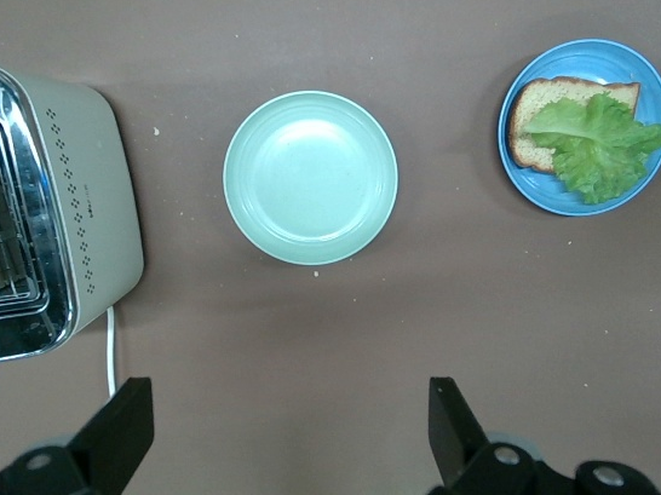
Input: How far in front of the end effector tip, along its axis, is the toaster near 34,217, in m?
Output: Approx. 0.217 m.
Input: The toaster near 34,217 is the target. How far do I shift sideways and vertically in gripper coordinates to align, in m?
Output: It's 0.224 m left and 0.037 m up.
